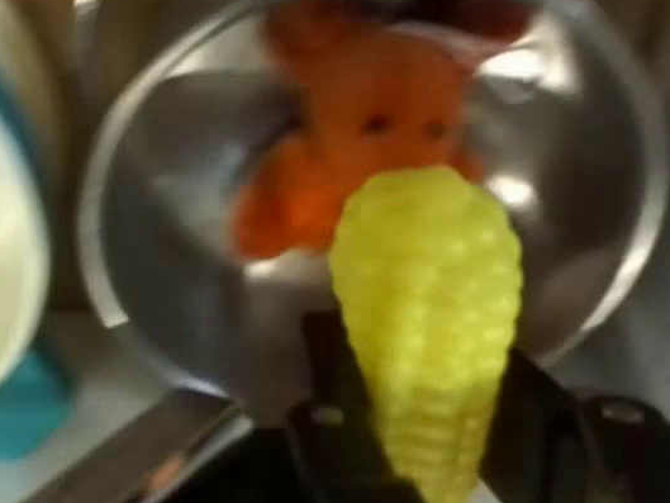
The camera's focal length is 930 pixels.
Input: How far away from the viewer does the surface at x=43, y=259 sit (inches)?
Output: 7 in
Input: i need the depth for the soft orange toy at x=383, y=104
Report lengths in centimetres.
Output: 21 cm
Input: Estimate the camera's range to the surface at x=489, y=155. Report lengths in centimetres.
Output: 23 cm
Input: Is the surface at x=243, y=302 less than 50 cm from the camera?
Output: yes
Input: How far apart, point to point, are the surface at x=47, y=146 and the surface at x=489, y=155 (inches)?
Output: 4 in
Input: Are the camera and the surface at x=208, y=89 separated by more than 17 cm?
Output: yes
